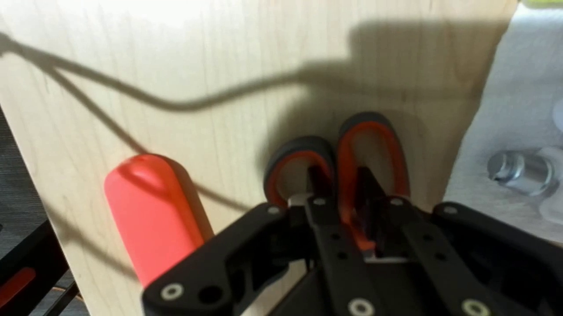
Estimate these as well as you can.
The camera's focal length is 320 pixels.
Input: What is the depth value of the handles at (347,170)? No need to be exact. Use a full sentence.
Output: Measured from the camera, the handles at (347,170) are 0.16 metres away.
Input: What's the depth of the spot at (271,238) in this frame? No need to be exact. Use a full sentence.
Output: The camera depth at the spot at (271,238) is 0.11 metres.
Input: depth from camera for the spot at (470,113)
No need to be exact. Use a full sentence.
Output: The spot at (470,113) sits 0.16 metres from the camera.
